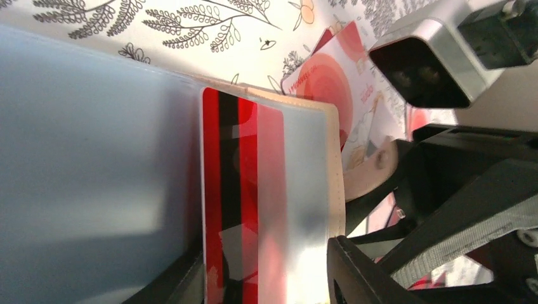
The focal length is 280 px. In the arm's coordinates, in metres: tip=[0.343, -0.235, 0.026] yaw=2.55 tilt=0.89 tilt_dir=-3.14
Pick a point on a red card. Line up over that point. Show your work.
Red card: at (229, 190)
Going straight down, the gripper lands at: (248, 241)
Offset right in the image ~ -0.010 m
Offset up in the image ~ 0.021 m
Image right, in the arm's axes = (cos(yaw), sin(yaw)) = (cos(2.55), sin(2.55)) = (-0.830, 0.558)
Image up, in the arm's axes = (-sin(yaw), cos(yaw)) = (-0.558, -0.830)
Move = offset right * image right + offset up * image up = -0.010 * (-0.830, 0.558) + 0.021 * (-0.558, -0.830) = (-0.003, -0.023) m
New position = tip + move = (0.343, -0.235) + (-0.003, -0.023) = (0.340, -0.258) m
Length of the move = sqrt((-0.003)**2 + (-0.023)**2) = 0.023 m
Lined up already (within 0.02 m)? 0.023 >= 0.02, so no
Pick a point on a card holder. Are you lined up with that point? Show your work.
Card holder: at (301, 159)
Going straight down, the gripper lands at: (248, 241)
Offset right in the image ~ 0.036 m
Offset up in the image ~ 0.031 m
Image right, in the arm's axes = (cos(yaw), sin(yaw)) = (cos(2.55), sin(2.55)) = (-0.830, 0.558)
Image up, in the arm's axes = (-sin(yaw), cos(yaw)) = (-0.558, -0.830)
Move = offset right * image right + offset up * image up = 0.036 * (-0.830, 0.558) + 0.031 * (-0.558, -0.830) = (-0.047, -0.006) m
New position = tip + move = (0.343, -0.235) + (-0.047, -0.006) = (0.296, -0.241) m
Length of the move = sqrt((-0.047)**2 + (-0.006)**2) = 0.047 m
Lined up (within 0.02 m)? 0.047 >= 0.02, so no
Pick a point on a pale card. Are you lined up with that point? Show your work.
Pale card: at (326, 83)
Going straight down, the gripper lands at: (248, 241)
Offset right in the image ~ 0.060 m
Offset up in the image ~ 0.073 m
Image right, in the arm's axes = (cos(yaw), sin(yaw)) = (cos(2.55), sin(2.55)) = (-0.830, 0.558)
Image up, in the arm's axes = (-sin(yaw), cos(yaw)) = (-0.558, -0.830)
Move = offset right * image right + offset up * image up = 0.060 * (-0.830, 0.558) + 0.073 * (-0.558, -0.830) = (-0.091, -0.027) m
New position = tip + move = (0.343, -0.235) + (-0.091, -0.027) = (0.252, -0.262) m
Length of the move = sqrt((-0.091)**2 + (-0.027)**2) = 0.095 m
Lined up (within 0.02 m)? 0.095 >= 0.02, so no
